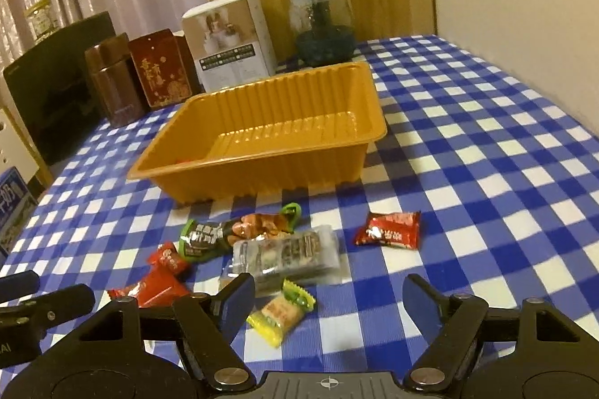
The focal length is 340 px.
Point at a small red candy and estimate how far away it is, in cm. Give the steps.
Location: (389, 231)
Opposite edges: (363, 226), (419, 231)
Size in pixels = √((419 − 363)² + (231 − 226)²) = 56 px
True size ≈ 4.7 cm
Depth = focal length × true size ÷ size in pixels = 340 × 4.7 ÷ 56 = 28.5 cm
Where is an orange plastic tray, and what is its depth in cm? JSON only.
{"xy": [285, 167], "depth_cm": 31.9}
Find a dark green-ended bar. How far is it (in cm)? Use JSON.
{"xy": [236, 232], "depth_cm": 27.8}
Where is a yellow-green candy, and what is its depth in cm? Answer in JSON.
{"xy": [283, 311], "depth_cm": 22.2}
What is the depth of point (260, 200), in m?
0.34
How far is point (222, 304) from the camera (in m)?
0.10
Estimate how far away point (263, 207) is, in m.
0.33
